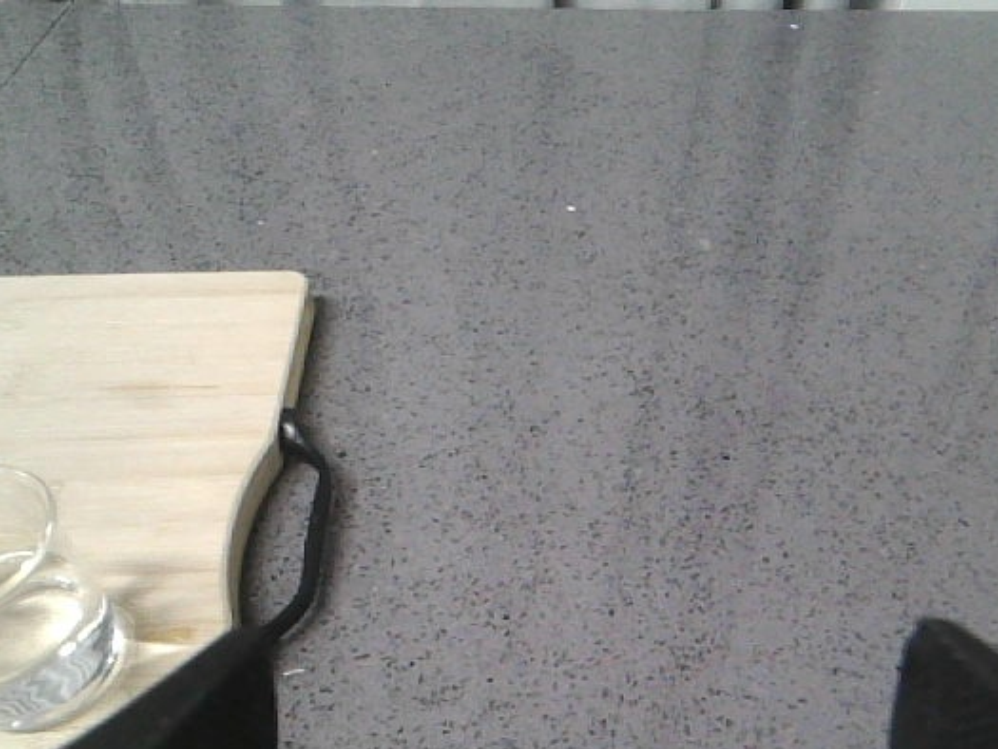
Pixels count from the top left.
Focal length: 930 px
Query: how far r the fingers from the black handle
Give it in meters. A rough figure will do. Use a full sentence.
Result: The gap between the jaw tips and the black handle is about 0.25 metres.
